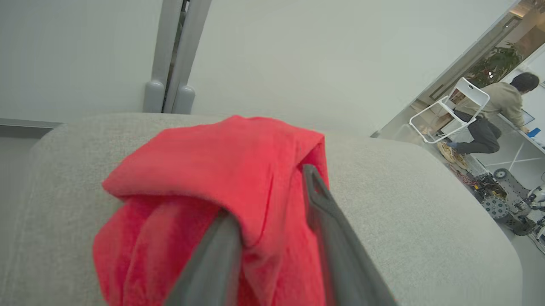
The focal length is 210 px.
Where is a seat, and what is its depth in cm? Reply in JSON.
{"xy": [464, 90], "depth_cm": 218.9}
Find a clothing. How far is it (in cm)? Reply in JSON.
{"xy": [504, 103], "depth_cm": 212.4}
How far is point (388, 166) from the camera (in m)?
0.461
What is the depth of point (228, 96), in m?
0.598
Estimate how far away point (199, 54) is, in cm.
47.7
